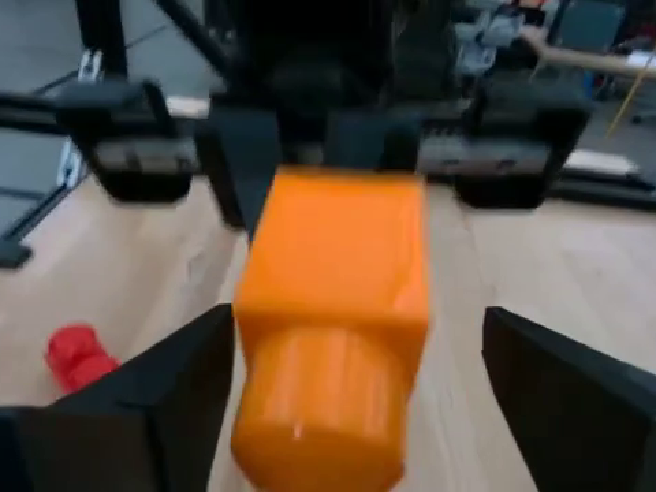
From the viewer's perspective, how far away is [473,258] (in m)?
0.438

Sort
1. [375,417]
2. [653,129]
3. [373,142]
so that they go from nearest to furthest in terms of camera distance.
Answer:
[375,417]
[373,142]
[653,129]

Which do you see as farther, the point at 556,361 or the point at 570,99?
the point at 570,99

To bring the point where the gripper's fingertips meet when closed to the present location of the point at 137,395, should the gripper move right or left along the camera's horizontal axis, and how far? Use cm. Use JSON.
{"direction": "left", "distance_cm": 3.6}

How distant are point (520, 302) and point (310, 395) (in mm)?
369

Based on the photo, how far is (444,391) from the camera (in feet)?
1.002

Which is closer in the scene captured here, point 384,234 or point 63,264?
point 384,234

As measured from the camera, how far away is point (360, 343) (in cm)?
7.4

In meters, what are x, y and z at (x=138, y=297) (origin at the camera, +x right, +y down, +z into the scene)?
(-0.148, 0.040, 0.339)

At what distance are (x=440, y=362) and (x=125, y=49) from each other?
1.548 feet

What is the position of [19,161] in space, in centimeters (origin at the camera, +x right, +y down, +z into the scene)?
(-144.5, -39.4, 202.2)

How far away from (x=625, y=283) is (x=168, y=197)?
0.441 m

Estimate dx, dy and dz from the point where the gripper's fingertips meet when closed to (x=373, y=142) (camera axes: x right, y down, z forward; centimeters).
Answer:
(0.5, -5.1, 2.8)

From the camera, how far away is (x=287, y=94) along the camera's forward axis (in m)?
0.156

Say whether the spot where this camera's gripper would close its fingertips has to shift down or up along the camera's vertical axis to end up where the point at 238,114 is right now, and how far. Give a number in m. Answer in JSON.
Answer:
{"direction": "up", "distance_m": 0.061}

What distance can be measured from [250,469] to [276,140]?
0.099m

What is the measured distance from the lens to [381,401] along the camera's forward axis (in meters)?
0.070

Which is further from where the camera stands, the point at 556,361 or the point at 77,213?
the point at 77,213

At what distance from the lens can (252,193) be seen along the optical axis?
13.9cm

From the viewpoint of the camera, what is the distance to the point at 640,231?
0.521 metres

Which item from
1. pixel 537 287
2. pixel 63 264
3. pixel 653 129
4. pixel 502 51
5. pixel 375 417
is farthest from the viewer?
pixel 653 129

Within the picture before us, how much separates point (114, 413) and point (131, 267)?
339 mm

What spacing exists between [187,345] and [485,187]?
0.463ft

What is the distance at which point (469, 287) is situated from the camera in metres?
0.402

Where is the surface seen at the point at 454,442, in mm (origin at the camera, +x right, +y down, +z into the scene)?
(79, 123, 275)

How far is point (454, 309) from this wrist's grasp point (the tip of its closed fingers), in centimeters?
28.6

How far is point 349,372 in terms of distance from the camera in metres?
0.071
